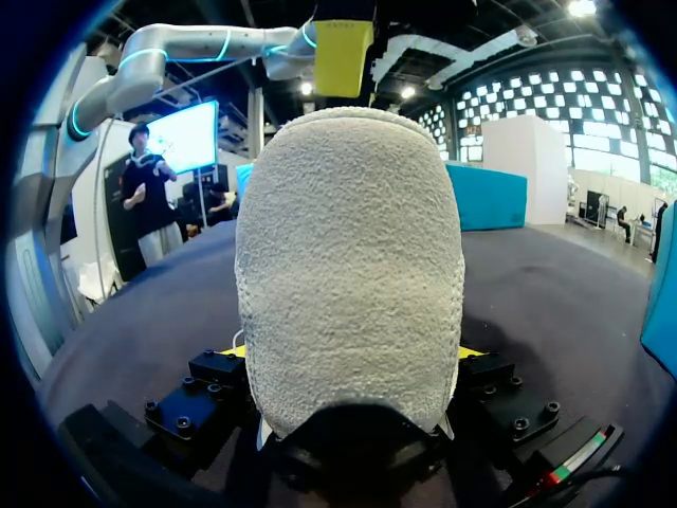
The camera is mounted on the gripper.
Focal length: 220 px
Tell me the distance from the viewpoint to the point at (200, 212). Approx. 269.0 cm.
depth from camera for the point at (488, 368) Approx. 6.3 cm.
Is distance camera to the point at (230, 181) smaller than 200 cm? No.
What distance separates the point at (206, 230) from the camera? Approx. 68.1 cm.
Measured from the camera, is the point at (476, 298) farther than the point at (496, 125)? No.
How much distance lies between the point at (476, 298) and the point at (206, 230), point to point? Approx. 83.0 cm.
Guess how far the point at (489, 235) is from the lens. Approx. 39.6 cm.
